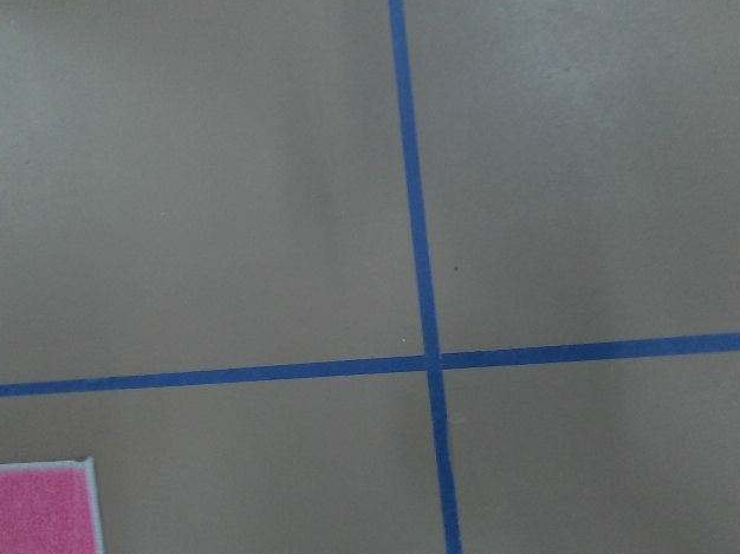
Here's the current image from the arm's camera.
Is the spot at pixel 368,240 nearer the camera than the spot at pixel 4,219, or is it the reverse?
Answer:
The spot at pixel 368,240.
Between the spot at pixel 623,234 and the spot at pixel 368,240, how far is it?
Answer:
0.155 meters.
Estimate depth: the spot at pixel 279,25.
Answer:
0.388 meters.
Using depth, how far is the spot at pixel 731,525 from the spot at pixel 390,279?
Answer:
0.233 meters.
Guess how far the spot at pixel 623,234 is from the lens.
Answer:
0.316 meters.
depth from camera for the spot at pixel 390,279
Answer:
0.355 meters.
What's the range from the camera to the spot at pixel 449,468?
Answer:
0.338 meters.
